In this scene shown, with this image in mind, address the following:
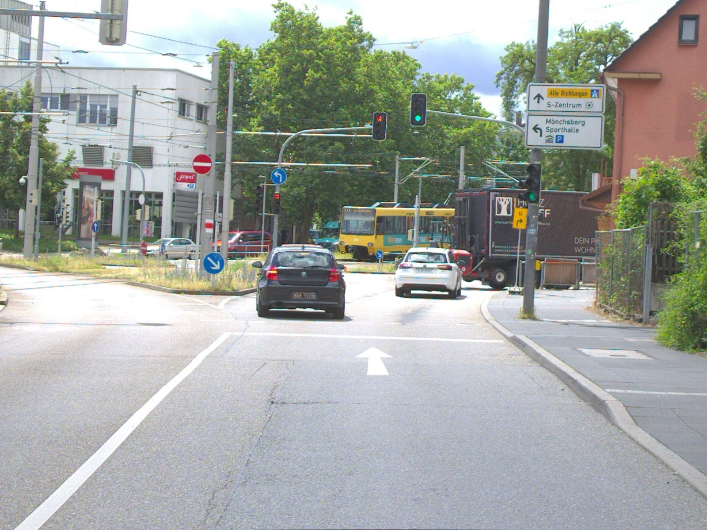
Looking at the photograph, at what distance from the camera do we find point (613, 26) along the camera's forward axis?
7468cm

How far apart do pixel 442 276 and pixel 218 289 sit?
709 centimetres

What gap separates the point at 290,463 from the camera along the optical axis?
33.1ft

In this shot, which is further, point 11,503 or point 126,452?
point 126,452

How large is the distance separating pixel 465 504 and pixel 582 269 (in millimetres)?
45364

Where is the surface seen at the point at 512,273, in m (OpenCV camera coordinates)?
(5.78, 0.32, 54.88)

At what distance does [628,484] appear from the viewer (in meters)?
9.70

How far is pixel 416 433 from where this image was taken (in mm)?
11967

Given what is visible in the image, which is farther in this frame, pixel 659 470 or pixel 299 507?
pixel 659 470

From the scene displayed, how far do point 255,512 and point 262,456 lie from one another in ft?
6.87

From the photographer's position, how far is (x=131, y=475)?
9634 mm

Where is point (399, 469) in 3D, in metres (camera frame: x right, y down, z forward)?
(0.31, 1.36, 10.14)

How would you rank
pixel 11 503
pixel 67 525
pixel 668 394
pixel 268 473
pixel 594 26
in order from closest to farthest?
pixel 67 525
pixel 11 503
pixel 268 473
pixel 668 394
pixel 594 26

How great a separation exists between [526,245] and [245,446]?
118ft

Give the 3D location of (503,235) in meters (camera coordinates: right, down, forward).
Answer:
(5.40, -1.06, 54.61)

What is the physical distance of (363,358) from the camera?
64.5 ft

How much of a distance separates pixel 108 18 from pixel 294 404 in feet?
55.4

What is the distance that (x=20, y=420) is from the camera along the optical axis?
40.1 feet

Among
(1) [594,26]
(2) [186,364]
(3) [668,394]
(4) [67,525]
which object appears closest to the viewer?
(4) [67,525]

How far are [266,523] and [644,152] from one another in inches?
1446

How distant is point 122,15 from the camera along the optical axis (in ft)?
95.7

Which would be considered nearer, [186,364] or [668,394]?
[668,394]

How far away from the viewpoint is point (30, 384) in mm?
15124
